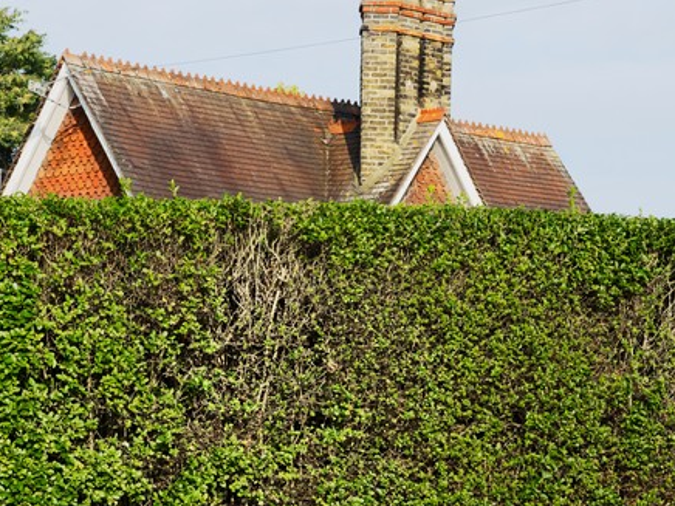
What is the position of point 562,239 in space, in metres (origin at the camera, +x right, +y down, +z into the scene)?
(1.52, -0.09, 10.21)

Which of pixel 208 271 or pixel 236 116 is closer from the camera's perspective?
pixel 208 271

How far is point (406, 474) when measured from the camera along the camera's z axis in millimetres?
9492

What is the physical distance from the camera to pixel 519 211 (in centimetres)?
1019

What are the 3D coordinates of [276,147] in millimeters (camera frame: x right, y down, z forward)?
(-1024, -1764, 25420)

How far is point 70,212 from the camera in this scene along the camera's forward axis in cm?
859

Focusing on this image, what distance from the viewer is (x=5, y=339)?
27.2 feet

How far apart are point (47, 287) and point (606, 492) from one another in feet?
13.3

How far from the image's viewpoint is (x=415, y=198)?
81.4 feet

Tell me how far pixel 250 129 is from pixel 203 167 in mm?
1835

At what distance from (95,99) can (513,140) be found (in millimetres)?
8716

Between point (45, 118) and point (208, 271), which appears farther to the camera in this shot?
point (45, 118)

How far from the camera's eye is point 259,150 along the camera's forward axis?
82.1 ft

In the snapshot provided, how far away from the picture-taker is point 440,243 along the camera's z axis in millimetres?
9792

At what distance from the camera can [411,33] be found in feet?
79.7

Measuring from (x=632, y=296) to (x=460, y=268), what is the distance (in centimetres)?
137

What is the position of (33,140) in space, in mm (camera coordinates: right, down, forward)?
(-4857, -1803, 24284)

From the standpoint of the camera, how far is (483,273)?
9.92m

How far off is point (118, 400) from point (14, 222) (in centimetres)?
115

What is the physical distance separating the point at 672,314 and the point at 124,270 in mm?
4045

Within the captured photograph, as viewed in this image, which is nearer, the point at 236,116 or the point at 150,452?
the point at 150,452
